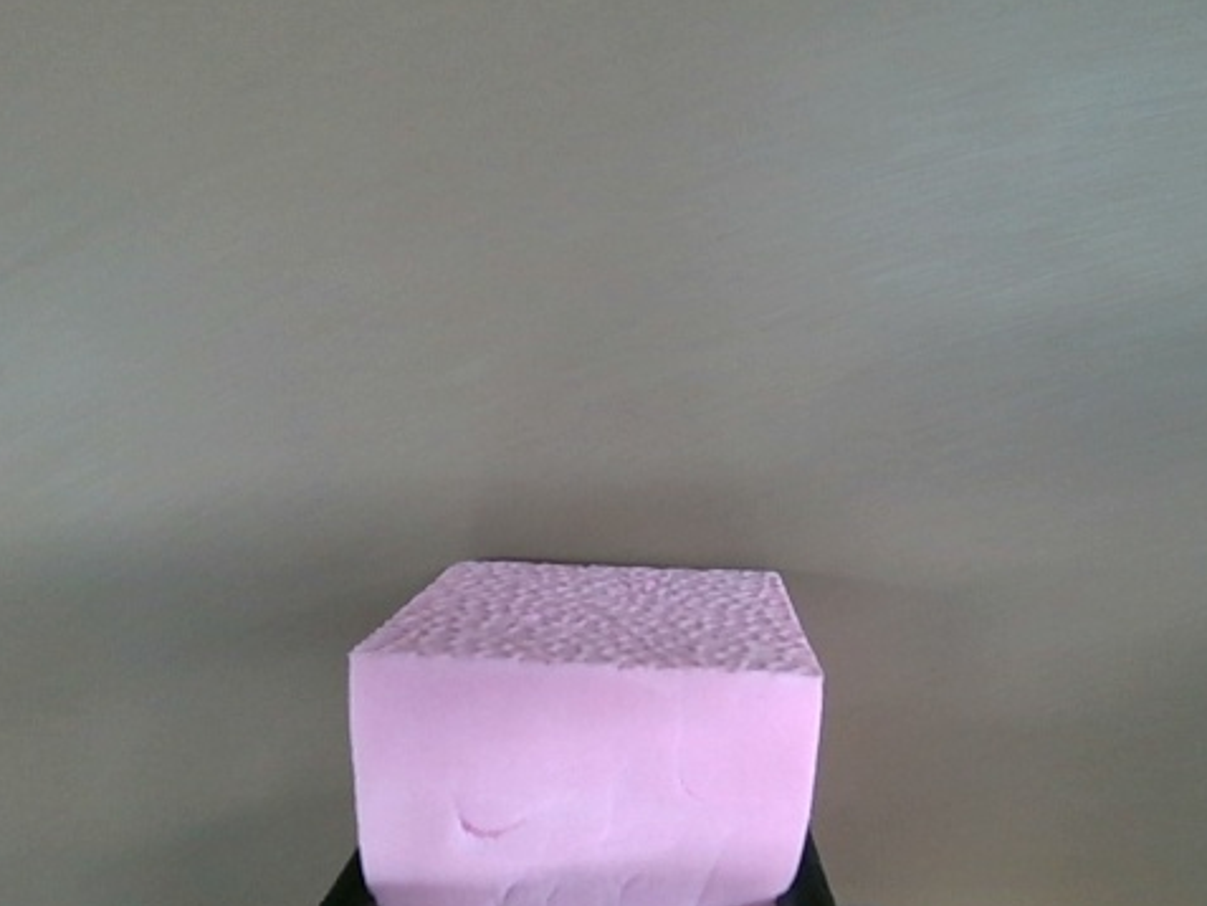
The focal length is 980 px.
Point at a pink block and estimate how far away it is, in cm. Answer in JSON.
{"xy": [583, 742], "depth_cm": 12.4}
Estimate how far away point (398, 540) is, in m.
0.183
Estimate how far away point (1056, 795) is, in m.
0.185
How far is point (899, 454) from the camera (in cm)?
17.9
